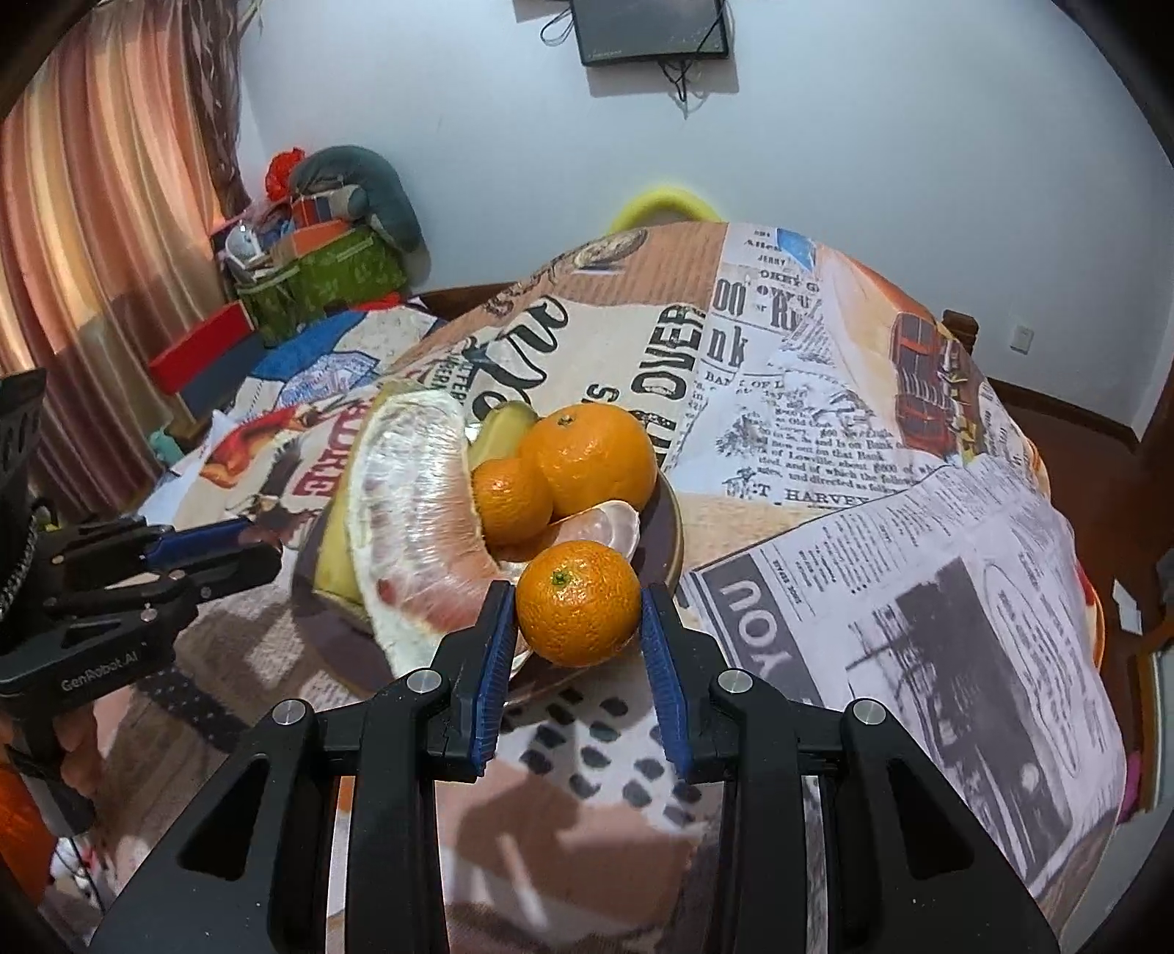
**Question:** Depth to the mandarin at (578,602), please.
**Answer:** 4.1 in

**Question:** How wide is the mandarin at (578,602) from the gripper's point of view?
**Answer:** 1.2 in

